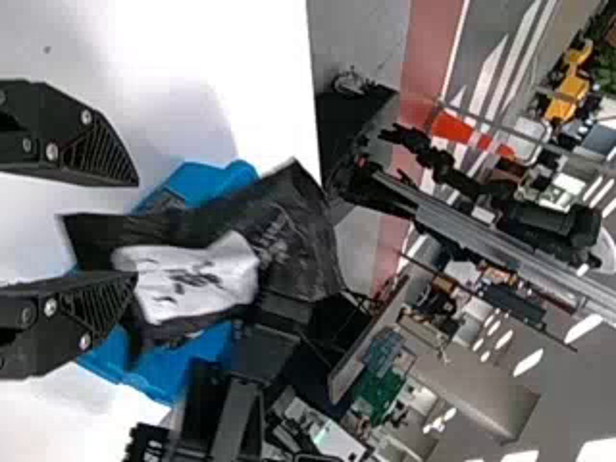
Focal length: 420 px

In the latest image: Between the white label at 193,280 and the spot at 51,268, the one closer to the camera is the white label at 193,280.
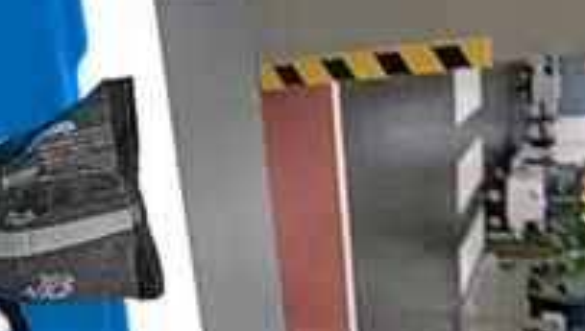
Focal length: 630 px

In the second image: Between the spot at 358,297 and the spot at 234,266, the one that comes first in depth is the spot at 234,266.
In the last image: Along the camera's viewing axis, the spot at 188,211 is 1.95 m out.
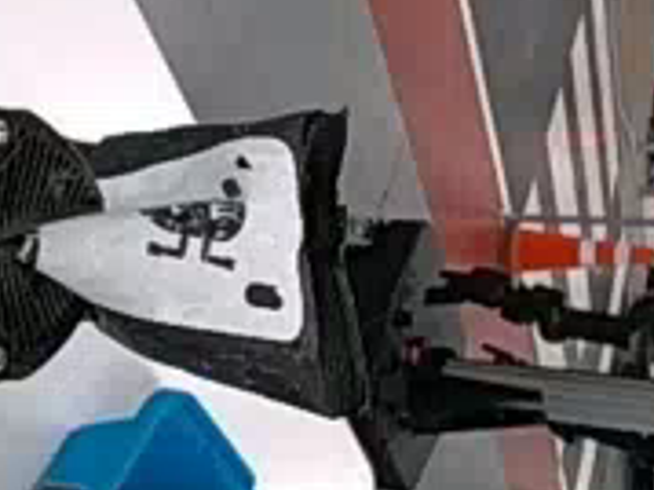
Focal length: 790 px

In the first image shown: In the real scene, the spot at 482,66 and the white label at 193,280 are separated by 4.88 m, point to point.
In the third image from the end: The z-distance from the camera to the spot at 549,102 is 8.30 m.
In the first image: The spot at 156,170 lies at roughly 0.40 m from the camera.
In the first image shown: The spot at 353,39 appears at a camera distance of 2.05 m.
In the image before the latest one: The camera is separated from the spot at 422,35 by 2.18 m.
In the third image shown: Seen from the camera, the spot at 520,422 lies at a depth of 2.04 m.
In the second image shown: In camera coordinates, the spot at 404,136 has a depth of 4.80 m.
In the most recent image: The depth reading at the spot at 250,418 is 0.63 m.
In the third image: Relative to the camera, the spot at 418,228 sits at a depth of 2.13 m.
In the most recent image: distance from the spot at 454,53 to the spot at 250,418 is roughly 2.96 m
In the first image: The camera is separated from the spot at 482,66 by 4.40 m.
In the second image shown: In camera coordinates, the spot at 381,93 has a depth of 4.21 m.
